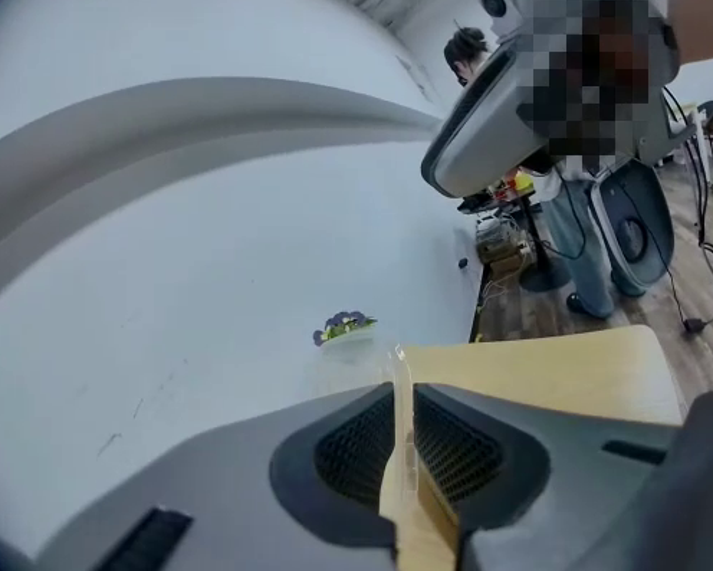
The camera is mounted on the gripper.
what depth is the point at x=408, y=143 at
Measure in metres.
1.282
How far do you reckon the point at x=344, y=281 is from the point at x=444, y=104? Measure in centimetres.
274.5
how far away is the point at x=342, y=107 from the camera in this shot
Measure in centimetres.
78.2
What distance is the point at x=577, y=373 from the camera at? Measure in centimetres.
16.8
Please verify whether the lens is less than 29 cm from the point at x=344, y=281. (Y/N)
N
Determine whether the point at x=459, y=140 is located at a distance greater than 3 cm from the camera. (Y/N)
Y
